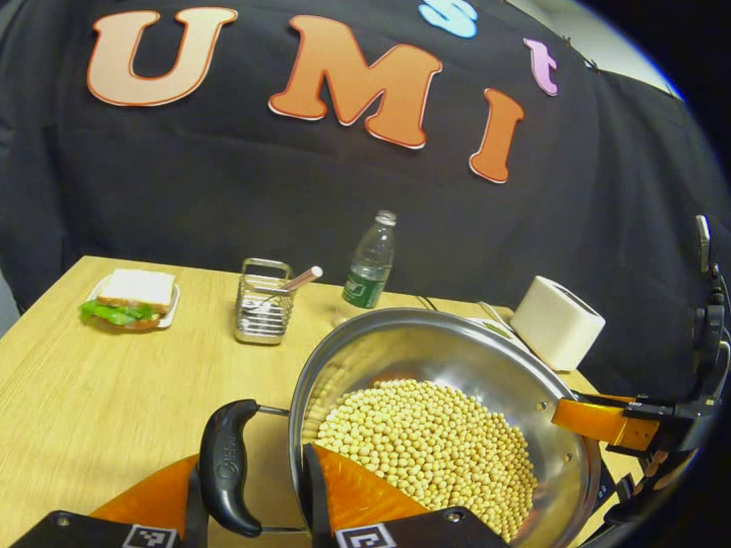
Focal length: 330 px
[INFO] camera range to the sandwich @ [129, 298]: 338 mm.
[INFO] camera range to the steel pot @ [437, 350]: 285 mm.
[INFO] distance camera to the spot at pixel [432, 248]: 840 mm.
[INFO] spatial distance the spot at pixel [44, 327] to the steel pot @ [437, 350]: 473 mm.
